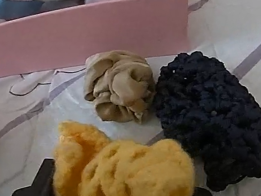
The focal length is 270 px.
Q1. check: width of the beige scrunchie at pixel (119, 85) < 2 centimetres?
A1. no

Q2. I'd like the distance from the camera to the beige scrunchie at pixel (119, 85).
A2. Looking through the camera, the beige scrunchie at pixel (119, 85) is about 4.3 inches away.

